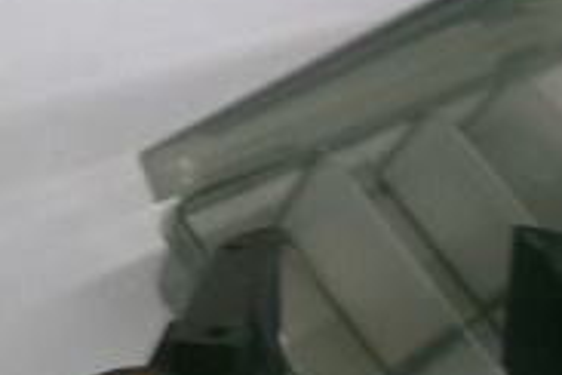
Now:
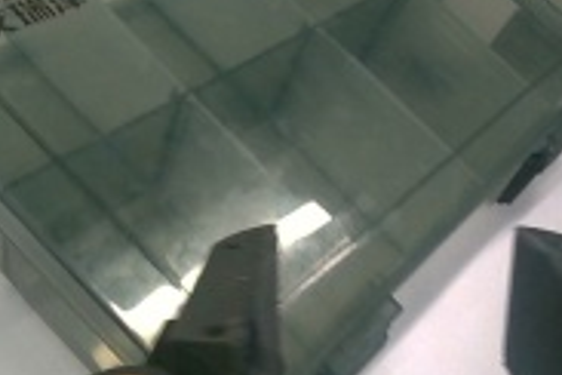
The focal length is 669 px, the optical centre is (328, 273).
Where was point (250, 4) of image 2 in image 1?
[491, 216]
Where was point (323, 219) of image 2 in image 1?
out of view
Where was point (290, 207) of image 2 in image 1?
out of view
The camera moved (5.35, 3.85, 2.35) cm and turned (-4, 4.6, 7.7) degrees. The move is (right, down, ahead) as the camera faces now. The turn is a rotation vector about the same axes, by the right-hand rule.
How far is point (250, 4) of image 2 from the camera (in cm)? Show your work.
In image 1: (491, 216)
Lens distortion: small
Corrected for the turn = (491, 216) rotated by (4, -4.6, -7.7) degrees = (424, 152)
Disparity in x = 424 − 250 = 174 px
Pixels from centre = 424 − 328 = 96 px
Depth = (focal length × move right − pixels from centre × move ahead) / disparity = (669 × 5.35 − 96 × 2.35) / 174 = (3579.15 − 225.6) / 174 = 3353.55 / 174 = 19.3 cm
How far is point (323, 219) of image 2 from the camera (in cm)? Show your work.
In image 1: out of view, so can't triangulate
Depth ≈ 15.4 cm
